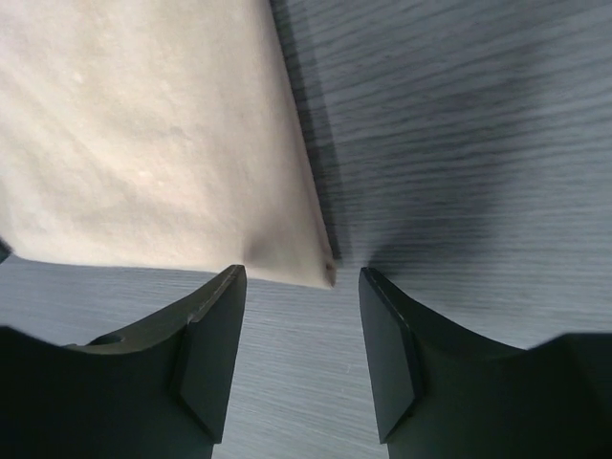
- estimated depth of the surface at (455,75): 105 millimetres
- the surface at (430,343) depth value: 72 millimetres
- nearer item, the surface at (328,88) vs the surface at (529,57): The surface at (529,57)
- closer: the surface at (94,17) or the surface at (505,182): The surface at (505,182)
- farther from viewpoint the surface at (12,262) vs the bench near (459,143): The surface at (12,262)
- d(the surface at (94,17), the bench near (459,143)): 155 millimetres
